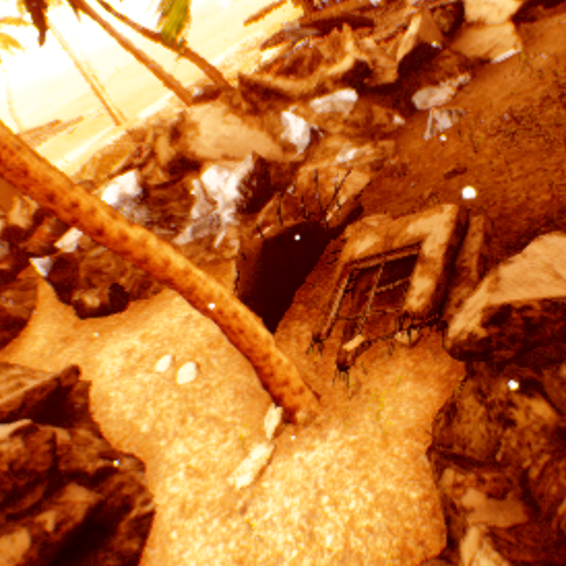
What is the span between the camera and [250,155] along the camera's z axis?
12.7 meters

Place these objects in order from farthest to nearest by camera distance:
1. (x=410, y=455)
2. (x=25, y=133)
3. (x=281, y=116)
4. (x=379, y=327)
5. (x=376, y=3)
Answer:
(x=25, y=133) → (x=376, y=3) → (x=281, y=116) → (x=379, y=327) → (x=410, y=455)

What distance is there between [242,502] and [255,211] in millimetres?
7313

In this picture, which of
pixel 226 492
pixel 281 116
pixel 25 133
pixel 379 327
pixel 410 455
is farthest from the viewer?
pixel 25 133

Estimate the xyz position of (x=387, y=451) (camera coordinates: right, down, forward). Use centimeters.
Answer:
(104, 163, 629)

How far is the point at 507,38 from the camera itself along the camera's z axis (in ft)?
46.2

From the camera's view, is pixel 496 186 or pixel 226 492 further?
pixel 496 186

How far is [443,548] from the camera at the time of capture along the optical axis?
533 cm

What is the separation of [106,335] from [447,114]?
23.9 ft

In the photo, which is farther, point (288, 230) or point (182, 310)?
point (182, 310)

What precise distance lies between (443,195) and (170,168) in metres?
6.66

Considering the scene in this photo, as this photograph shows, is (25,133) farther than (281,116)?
Yes

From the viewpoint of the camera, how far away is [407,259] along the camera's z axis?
7483 mm

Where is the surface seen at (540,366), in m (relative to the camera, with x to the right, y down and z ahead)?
(2.15, 0.69, 5.25)

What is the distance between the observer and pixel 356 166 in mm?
12454

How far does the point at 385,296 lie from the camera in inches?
331

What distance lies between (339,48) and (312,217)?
6.50 meters

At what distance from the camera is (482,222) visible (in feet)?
22.3

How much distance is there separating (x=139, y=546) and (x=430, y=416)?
3.17 metres

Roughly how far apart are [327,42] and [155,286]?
8222 mm

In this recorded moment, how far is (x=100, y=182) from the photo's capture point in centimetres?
1939

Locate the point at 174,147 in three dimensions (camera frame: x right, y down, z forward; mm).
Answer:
(-2183, -2854, 14386)

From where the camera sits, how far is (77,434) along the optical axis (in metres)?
8.33
